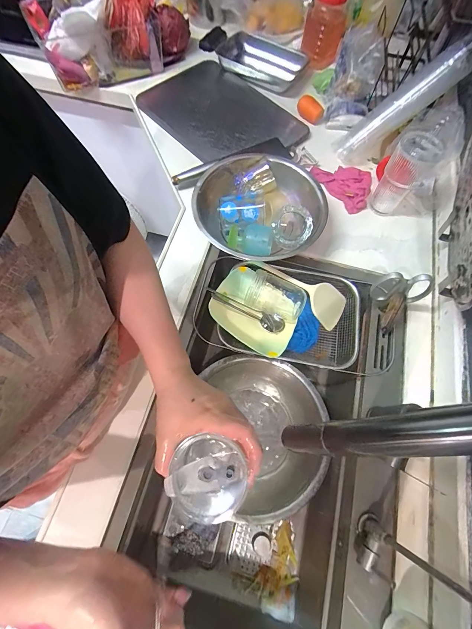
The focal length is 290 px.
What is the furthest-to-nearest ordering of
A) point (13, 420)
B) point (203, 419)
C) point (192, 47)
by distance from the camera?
point (192, 47) → point (203, 419) → point (13, 420)

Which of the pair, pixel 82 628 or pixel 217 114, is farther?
pixel 217 114

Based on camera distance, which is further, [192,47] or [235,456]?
[192,47]

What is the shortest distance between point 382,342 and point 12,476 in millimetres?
623

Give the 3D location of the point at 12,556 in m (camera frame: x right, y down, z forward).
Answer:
(-0.215, 0.233, 0.280)

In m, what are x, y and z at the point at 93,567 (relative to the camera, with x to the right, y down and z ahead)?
(-0.138, 0.245, 0.280)

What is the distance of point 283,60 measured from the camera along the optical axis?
3.168ft

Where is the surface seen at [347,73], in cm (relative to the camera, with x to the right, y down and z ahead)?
(30.4, -65.8, 79.0)

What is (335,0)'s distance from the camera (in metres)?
0.883

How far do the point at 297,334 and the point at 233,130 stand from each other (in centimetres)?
58.8

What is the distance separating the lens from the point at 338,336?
0.657 metres

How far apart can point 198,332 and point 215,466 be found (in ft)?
1.022

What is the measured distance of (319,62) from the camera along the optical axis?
37.63 inches

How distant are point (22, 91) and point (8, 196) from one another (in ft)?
0.437

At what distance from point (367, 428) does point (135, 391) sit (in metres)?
0.433

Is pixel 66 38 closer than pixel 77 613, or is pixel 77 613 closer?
pixel 77 613

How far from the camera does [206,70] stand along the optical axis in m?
0.967

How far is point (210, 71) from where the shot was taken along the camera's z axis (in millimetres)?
965

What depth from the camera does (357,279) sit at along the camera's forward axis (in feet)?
2.181

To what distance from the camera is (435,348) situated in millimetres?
616

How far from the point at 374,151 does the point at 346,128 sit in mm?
129

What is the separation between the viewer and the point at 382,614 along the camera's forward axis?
0.431m

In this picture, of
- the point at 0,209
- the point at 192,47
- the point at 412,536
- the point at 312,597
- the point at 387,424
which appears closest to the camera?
the point at 387,424
